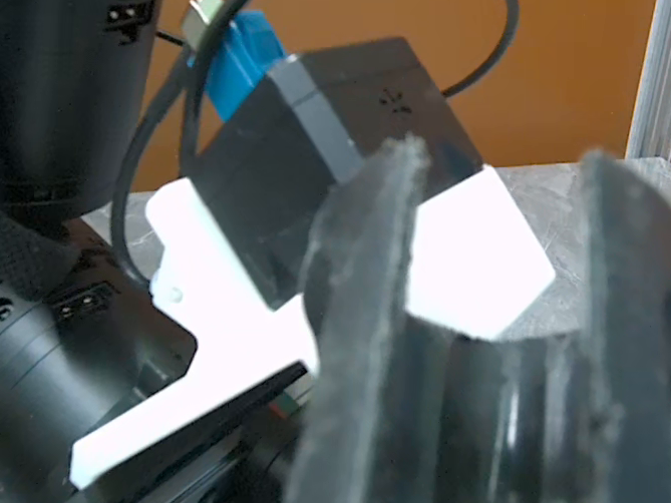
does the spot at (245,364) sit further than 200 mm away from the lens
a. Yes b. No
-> b. No
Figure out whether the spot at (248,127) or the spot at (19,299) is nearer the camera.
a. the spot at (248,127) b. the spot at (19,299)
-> a. the spot at (248,127)
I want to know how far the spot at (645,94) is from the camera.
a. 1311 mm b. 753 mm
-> b. 753 mm
